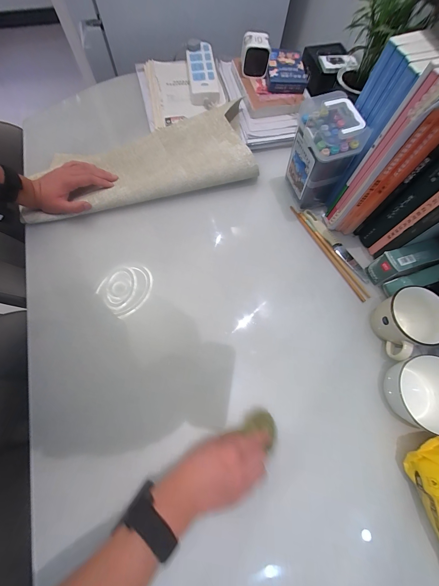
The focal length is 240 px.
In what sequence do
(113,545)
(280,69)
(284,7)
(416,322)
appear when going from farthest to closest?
(280,69)
(284,7)
(416,322)
(113,545)

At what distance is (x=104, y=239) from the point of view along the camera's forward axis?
54.8 cm

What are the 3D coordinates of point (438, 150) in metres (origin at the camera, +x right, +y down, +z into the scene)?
(0.314, -0.204, 0.339)

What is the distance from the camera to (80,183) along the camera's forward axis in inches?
19.55

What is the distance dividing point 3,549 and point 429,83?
876 mm

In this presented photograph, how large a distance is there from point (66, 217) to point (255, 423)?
55.6 cm

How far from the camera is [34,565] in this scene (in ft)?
1.11

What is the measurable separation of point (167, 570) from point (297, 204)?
75.0 centimetres

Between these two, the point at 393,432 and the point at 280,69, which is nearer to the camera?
the point at 393,432

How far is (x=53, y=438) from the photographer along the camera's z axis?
38.9cm

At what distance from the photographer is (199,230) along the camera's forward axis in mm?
550

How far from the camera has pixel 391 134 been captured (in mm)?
353

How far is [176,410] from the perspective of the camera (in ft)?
1.37

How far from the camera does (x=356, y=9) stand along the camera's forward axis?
44.9 cm

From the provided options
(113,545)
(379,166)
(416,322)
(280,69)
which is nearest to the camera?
(113,545)

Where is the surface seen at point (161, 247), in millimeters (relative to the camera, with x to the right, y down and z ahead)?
(-140, -108, 568)

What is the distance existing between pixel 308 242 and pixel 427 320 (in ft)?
0.85

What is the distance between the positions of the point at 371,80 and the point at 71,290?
2.229 feet

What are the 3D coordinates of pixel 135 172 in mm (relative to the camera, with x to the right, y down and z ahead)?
(-189, -272, 535)

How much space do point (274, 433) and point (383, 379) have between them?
0.23 meters

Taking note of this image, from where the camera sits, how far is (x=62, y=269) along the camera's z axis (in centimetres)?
52.6

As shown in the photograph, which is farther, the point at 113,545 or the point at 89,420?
the point at 89,420
